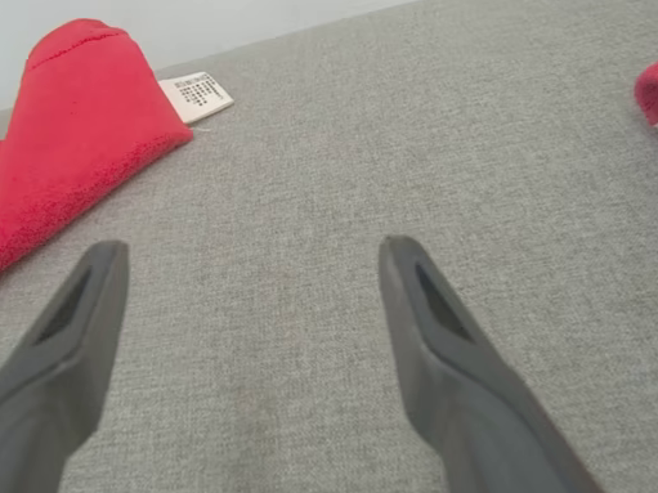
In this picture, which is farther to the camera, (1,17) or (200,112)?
(1,17)

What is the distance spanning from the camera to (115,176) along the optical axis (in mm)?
258

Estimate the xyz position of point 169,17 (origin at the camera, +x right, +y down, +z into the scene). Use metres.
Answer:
(-0.130, -0.187, 0.507)

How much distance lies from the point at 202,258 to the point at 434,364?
0.460 ft

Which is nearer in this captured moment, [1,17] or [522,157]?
[522,157]

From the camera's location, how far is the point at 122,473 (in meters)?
0.16

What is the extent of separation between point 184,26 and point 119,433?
0.42 meters

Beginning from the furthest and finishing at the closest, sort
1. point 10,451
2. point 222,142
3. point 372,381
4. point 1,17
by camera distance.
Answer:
point 1,17 > point 222,142 > point 372,381 > point 10,451

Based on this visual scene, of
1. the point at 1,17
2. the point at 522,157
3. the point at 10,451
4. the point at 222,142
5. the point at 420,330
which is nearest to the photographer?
the point at 10,451

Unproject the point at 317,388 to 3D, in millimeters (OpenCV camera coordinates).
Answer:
(-3, 37, 167)

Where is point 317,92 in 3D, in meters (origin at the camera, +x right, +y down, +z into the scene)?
(-0.006, -0.071, 0.293)

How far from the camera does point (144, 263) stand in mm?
218

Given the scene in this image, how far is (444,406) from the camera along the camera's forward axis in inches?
3.31

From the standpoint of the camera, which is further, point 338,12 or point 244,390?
point 338,12

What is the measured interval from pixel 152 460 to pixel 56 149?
147mm

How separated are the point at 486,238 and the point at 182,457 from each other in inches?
4.26

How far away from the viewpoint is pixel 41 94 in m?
0.26

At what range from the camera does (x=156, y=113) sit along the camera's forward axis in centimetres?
27.6

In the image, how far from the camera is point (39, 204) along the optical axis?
23.7 centimetres

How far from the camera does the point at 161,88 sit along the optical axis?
1.026 feet

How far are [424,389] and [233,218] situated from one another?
0.493ft

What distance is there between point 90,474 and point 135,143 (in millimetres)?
150

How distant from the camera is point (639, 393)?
0.15 metres
